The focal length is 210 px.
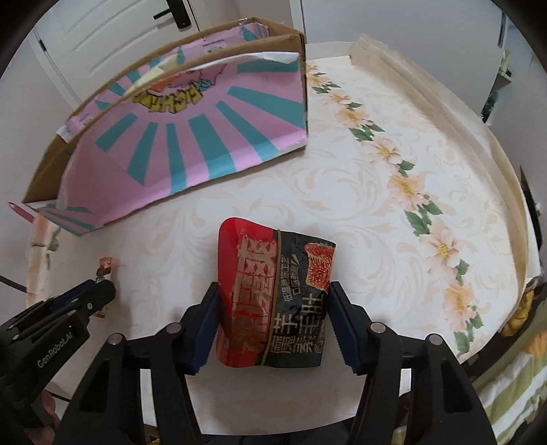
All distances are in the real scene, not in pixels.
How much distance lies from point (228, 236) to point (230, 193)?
6.6cm

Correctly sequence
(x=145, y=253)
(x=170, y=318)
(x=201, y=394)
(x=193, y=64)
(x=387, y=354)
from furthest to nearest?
(x=145, y=253)
(x=170, y=318)
(x=201, y=394)
(x=193, y=64)
(x=387, y=354)

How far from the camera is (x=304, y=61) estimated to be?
3.85 inches

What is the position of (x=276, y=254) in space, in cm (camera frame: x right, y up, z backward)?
(0.1, -1.1, -10.8)

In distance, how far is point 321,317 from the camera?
4.13 inches

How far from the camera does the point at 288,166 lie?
16.6cm

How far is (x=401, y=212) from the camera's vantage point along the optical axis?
0.442ft

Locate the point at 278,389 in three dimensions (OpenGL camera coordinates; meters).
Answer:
(0.003, -0.094, -0.102)

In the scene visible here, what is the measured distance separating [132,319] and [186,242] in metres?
0.082

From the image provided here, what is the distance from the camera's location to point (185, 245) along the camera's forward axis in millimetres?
152

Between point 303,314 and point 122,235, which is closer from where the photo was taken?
point 303,314

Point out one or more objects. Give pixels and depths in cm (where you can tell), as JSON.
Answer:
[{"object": "white door", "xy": [120, 34]}, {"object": "cream floral tablecloth", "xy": [376, 212], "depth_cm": 13.8}, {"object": "box", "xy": [191, 130], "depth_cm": 12.5}, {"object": "small packet", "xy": [105, 265], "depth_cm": 14.2}]

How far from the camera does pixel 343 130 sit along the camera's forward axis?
17.6cm

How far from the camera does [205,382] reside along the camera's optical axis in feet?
0.354

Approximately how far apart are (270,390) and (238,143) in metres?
0.172

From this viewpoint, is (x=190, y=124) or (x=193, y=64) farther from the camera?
(x=190, y=124)

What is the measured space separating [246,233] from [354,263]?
0.071m

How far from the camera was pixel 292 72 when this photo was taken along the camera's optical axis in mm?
101
